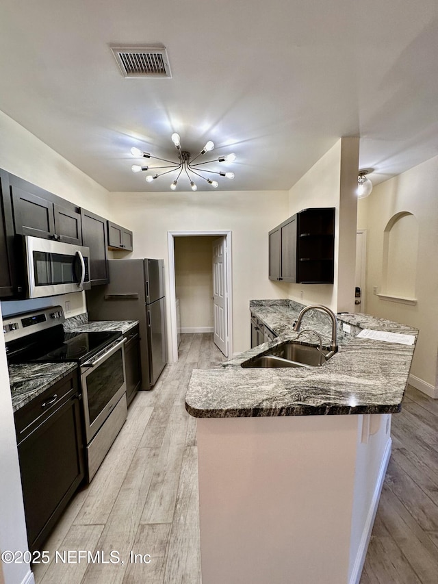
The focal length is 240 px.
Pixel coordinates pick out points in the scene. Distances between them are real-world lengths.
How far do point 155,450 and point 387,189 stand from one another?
434 centimetres

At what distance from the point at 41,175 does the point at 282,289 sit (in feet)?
11.3

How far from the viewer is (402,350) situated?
1429 millimetres

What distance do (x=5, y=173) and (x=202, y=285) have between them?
452 centimetres

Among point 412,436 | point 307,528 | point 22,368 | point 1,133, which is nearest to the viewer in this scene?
point 307,528

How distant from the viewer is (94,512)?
59.9 inches

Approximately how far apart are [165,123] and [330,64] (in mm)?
1254

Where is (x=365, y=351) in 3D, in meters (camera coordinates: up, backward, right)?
(-0.36, -1.42, 0.88)

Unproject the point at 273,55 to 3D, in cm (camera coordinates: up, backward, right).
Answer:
(134, -135, 31)

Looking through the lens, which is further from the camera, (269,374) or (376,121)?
(376,121)

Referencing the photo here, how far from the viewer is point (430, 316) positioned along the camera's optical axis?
110 inches

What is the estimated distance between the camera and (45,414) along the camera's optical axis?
129cm

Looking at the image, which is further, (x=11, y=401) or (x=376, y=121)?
(x=376, y=121)

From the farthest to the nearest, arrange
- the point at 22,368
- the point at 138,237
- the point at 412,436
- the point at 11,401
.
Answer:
the point at 138,237
the point at 412,436
the point at 22,368
the point at 11,401

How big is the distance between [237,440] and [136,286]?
2444 mm

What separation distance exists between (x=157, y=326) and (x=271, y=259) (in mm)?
2022

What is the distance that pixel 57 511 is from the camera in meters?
1.39

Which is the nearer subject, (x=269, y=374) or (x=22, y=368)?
(x=269, y=374)

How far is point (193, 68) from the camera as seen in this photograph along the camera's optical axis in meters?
1.44

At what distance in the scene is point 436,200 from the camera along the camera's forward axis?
2.71 meters

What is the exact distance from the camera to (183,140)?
2.25 m

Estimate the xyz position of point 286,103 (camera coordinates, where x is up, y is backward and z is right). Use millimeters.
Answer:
(1393, -1751, 497)

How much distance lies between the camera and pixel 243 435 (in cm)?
87
